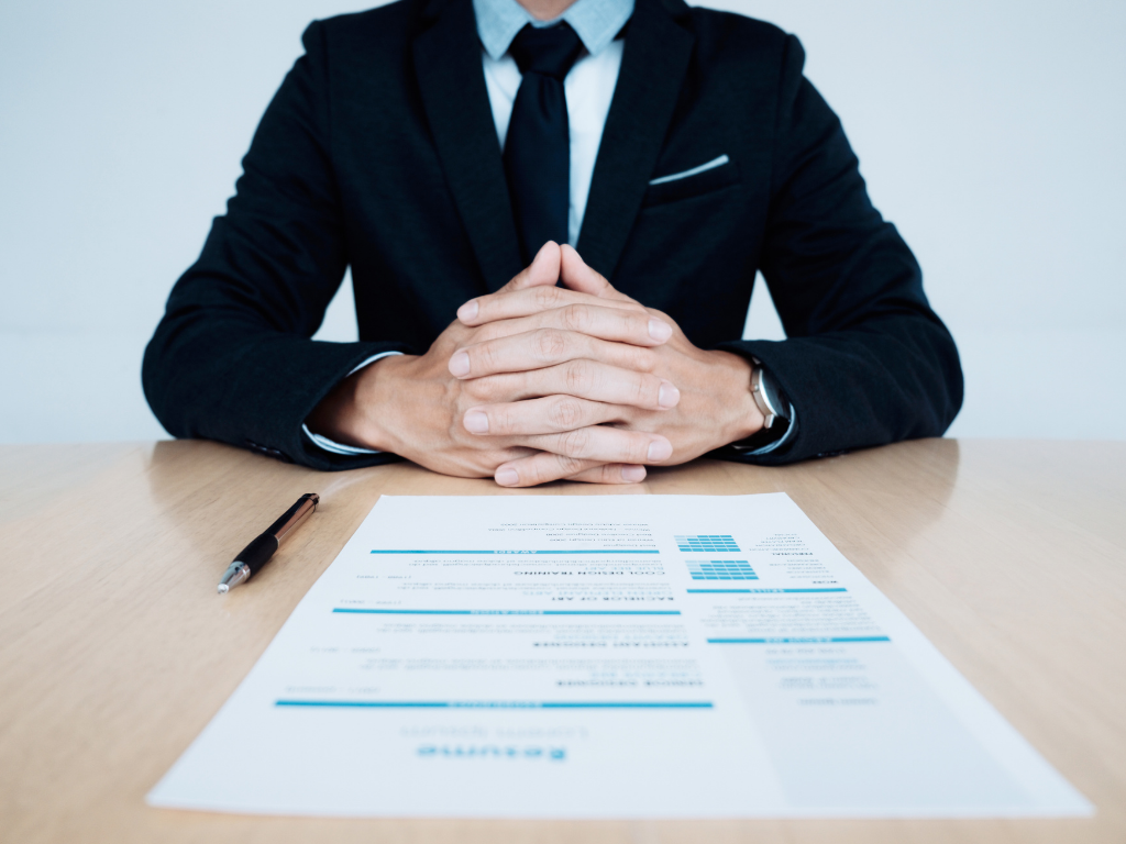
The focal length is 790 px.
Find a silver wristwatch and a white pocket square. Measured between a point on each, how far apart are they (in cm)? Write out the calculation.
Silver wristwatch: at (766, 408), depth ≈ 46.0 cm
White pocket square: at (692, 171), depth ≈ 65.0 cm
Offset in the image plane ≈ 19.8 cm
Depth offset = 65.0 - 46.0 = 19.0 cm
Total distance = √(offset in the image plane² + depth offset²) = √(19.8² + 19.0²) = 27.4 cm
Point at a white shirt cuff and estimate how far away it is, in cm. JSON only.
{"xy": [335, 444], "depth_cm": 45.2}
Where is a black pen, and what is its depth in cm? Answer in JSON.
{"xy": [267, 543], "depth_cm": 31.4}
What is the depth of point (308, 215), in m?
0.668
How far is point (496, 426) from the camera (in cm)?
41.2
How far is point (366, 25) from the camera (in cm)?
67.3
